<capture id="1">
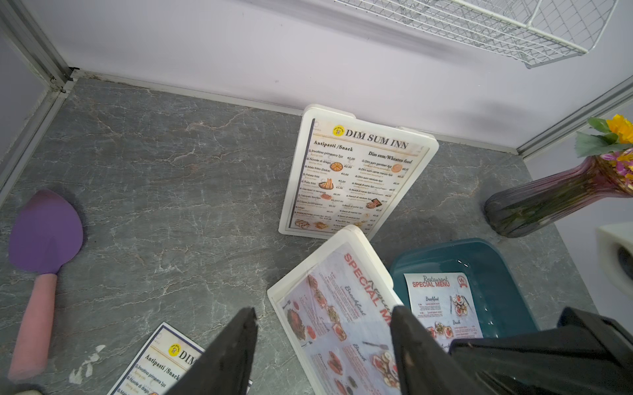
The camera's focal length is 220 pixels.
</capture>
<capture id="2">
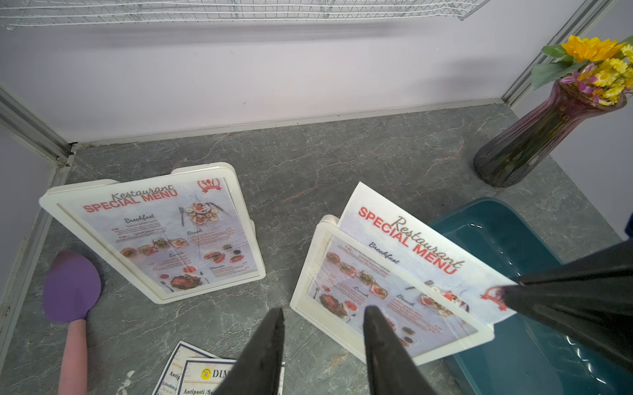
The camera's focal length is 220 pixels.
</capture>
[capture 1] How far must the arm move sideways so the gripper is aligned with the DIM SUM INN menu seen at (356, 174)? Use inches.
Right by 2.0 in

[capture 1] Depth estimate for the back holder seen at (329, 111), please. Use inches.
Approximately 9.2 in

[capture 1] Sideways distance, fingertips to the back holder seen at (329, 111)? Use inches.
Right by 0.4 in

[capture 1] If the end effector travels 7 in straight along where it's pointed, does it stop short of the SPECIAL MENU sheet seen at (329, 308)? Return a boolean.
False

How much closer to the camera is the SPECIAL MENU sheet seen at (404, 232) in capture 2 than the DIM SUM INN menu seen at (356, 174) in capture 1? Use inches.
5.1 in

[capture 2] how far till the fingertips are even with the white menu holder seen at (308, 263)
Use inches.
Approximately 5.2 in

